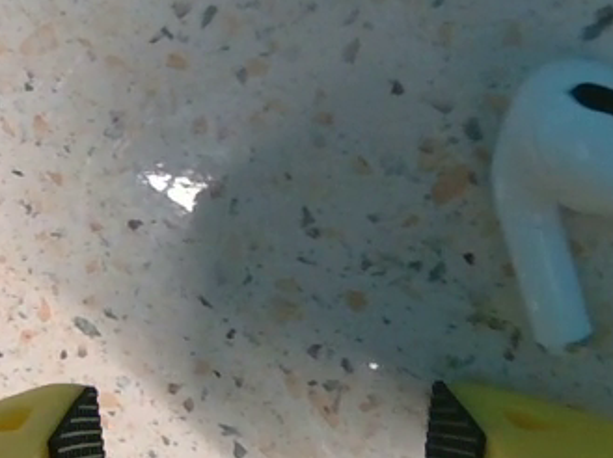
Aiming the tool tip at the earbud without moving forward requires 32 millimeters to the right and 41 millimeters up.
